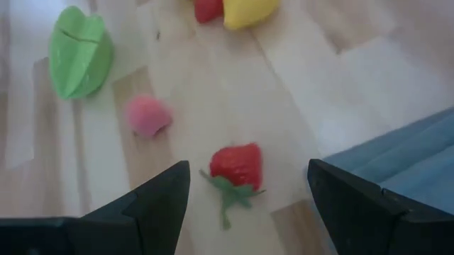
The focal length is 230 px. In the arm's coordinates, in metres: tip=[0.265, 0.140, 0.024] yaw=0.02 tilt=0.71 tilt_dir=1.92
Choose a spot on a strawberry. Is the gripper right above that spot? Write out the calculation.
Strawberry: pixel (236, 165)
Spot straight below the gripper: (257, 173)
Gap right in the image ~ -0.010 m
Gap up in the image ~ 0.003 m
Image right, in the arm's axes = (cos(yaw), sin(yaw)) = (cos(0.02), sin(0.02)) = (1.000, 0.020)
Image up, in the arm's axes = (-sin(yaw), cos(yaw)) = (-0.020, 1.000)
Move = gap right * image right + gap up * image up = -0.010 * (1.000, 0.020) + 0.003 * (-0.020, 1.000) = (-0.010, 0.003) m
New position = tip + move = (0.265, 0.140) + (-0.010, 0.003) = (0.255, 0.143) m
Distance to move = sqrt((-0.010)**2 + 0.003**2) = 0.010 m
Lined up (within 0.02 m)? 0.010 < 0.02, so yes
